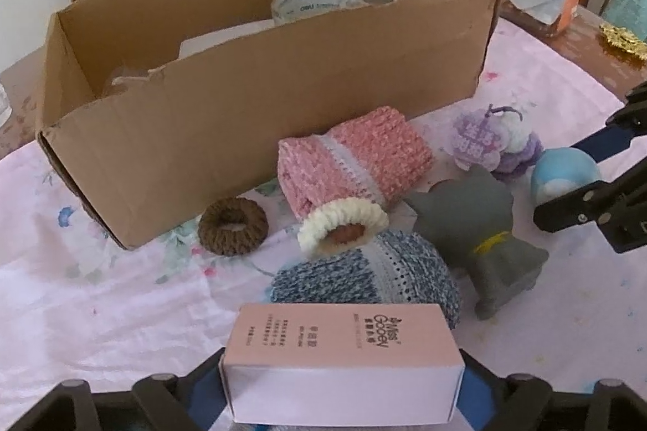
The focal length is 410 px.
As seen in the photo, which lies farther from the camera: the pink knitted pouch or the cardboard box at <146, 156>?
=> The pink knitted pouch
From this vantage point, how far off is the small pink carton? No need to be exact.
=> 5 inches
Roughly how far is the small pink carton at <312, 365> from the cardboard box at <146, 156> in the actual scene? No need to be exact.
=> 6 inches
